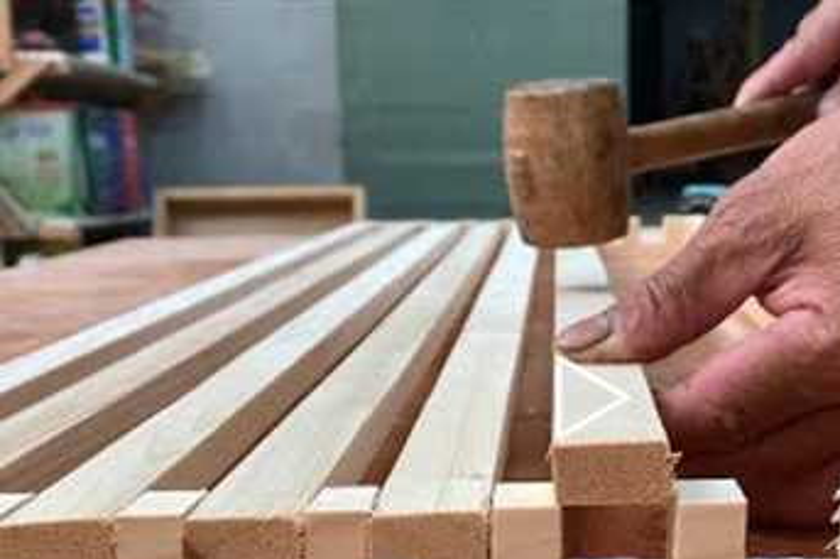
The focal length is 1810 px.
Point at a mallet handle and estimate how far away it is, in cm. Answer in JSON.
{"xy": [718, 133], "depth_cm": 115.2}
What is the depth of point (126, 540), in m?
0.69
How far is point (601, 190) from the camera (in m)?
0.98
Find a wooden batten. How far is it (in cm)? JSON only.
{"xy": [334, 427], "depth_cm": 80.6}
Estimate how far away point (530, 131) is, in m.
0.95
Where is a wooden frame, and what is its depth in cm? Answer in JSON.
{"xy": [255, 209], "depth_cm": 269.2}
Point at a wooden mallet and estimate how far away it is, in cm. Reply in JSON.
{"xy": [606, 153], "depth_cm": 97.5}
